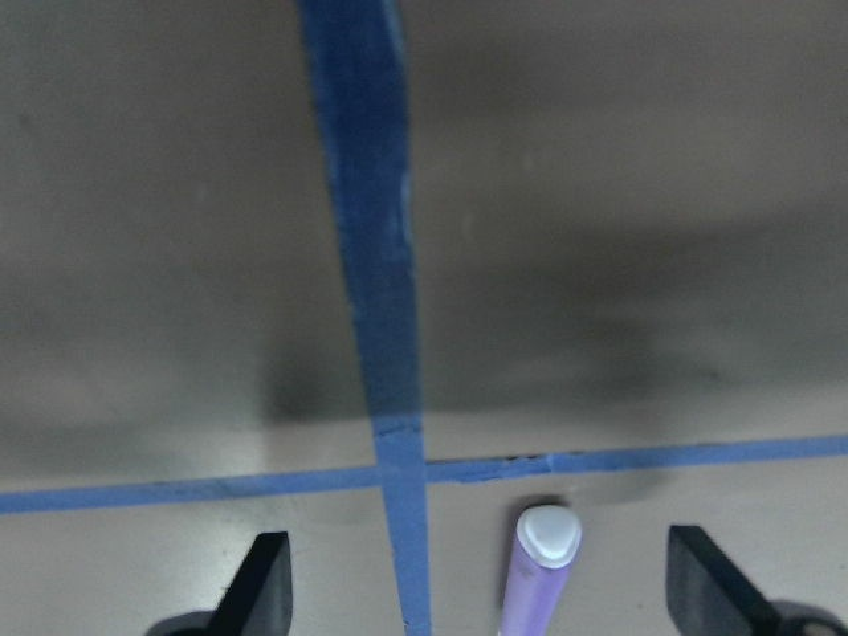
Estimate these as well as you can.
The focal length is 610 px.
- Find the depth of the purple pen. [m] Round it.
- roughly 0.14 metres
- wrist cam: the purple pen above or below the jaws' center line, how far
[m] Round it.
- up: 0.01 metres
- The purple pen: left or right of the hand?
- right
